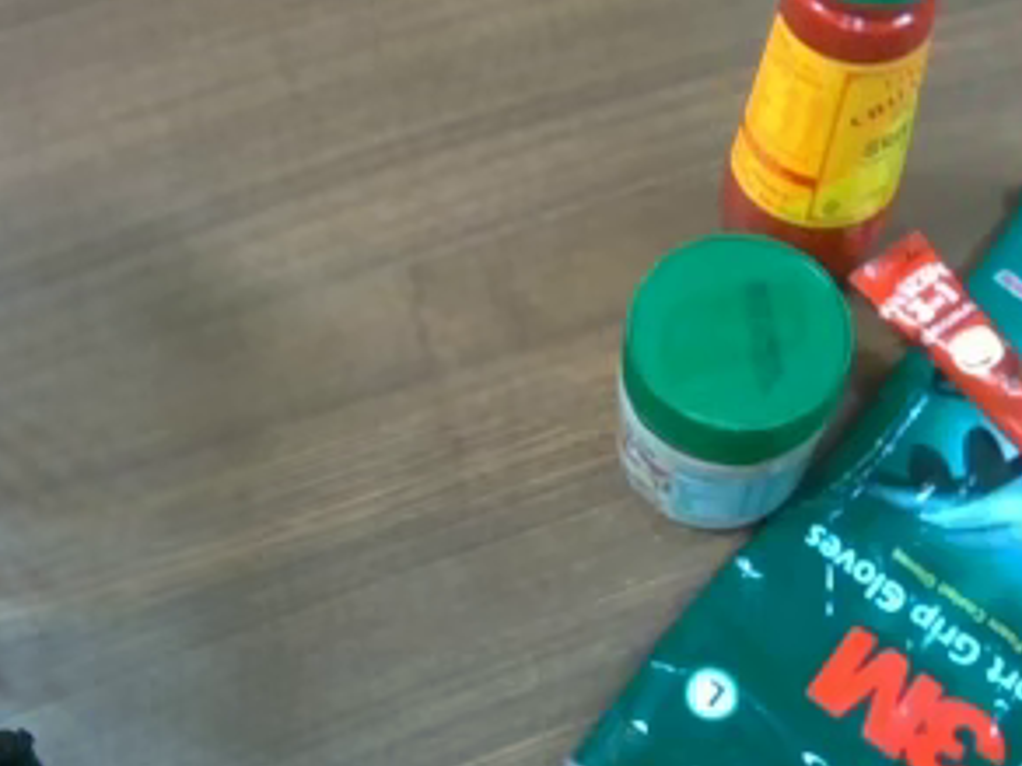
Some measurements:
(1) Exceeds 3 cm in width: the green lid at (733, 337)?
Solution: yes
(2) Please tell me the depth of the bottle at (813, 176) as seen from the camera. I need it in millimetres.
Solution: roughly 368 mm
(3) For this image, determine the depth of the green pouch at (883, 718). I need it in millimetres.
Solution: roughly 344 mm
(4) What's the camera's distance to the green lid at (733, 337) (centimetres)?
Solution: roughly 32.6 cm
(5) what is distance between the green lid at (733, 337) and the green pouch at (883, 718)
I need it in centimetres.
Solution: roughly 12.6 cm
